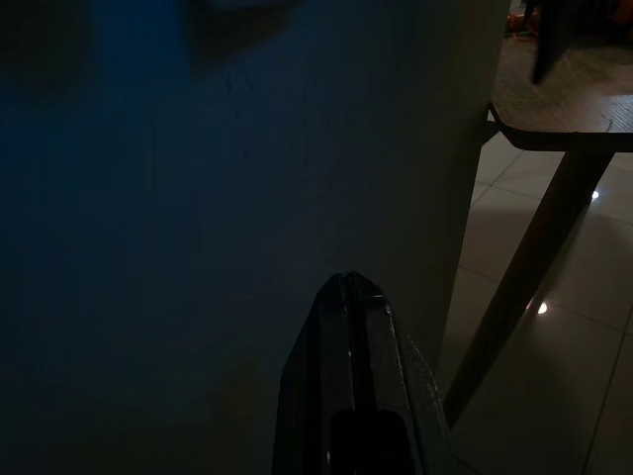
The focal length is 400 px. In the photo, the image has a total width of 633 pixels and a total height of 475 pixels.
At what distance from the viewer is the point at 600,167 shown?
1.414ft

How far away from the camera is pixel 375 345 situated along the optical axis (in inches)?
3.01

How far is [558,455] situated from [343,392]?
1.013 m

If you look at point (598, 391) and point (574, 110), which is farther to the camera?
point (598, 391)

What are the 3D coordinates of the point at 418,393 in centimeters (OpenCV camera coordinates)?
(1.9, 2.8, 7.1)

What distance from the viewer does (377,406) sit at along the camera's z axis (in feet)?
0.221

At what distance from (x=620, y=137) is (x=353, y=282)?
1.300 ft

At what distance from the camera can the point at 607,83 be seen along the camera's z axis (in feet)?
1.540

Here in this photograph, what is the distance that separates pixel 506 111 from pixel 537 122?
0.122 feet

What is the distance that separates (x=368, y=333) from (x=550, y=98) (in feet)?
1.572

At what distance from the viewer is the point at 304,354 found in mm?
83

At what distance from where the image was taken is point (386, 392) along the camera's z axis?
69 millimetres

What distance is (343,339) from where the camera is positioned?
0.080 meters

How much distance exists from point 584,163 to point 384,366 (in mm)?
467

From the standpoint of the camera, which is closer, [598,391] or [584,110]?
[584,110]

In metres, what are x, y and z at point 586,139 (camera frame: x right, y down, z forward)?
(0.255, -0.095, 0.370)

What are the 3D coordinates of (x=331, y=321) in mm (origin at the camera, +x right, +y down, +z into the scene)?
(3, 17, 85)

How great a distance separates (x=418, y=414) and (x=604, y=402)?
1.129 m

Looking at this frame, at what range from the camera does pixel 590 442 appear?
2.803 feet

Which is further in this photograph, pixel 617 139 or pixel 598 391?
pixel 598 391

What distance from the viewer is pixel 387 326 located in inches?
3.14
